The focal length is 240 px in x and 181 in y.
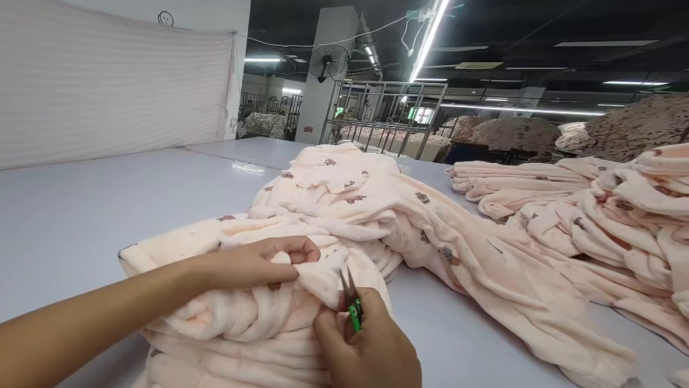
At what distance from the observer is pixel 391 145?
353.4cm

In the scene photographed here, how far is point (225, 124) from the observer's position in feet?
6.113

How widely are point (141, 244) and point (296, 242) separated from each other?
19.4 centimetres

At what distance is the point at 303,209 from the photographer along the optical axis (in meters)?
0.417

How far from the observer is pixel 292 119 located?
4960 mm

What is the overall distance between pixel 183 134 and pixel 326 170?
1.342 metres

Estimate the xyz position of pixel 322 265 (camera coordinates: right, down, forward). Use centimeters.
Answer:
(-2.4, 9.3, 26.8)

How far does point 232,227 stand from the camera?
326 millimetres

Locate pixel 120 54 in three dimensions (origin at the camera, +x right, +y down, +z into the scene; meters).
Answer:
(-0.952, -0.813, 0.712)

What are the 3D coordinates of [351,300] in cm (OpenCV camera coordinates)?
(0.1, 11.9, 24.6)

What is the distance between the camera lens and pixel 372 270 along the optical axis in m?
0.392

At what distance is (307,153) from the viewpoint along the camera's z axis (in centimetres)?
62.3

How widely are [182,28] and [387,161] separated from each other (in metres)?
1.489

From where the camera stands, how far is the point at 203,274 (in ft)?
0.696

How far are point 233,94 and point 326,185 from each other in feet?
6.091

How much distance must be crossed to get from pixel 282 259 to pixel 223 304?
76 millimetres

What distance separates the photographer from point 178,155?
4.385ft
